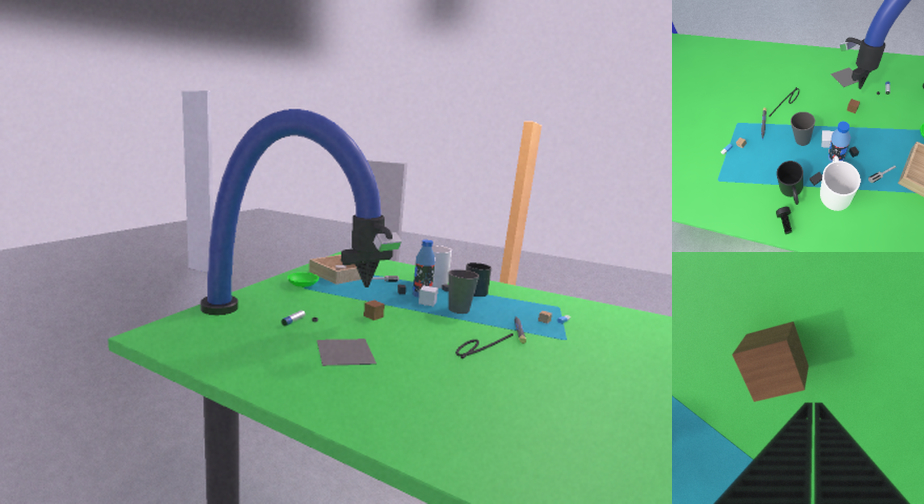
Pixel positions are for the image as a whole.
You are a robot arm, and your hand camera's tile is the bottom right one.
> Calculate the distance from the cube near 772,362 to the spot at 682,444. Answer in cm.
13.5
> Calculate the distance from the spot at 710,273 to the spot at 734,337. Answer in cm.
4.3
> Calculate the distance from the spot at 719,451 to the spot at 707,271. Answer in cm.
14.7
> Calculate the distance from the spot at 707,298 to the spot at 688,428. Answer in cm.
11.2
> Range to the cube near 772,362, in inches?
7.3
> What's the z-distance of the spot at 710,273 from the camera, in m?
0.200
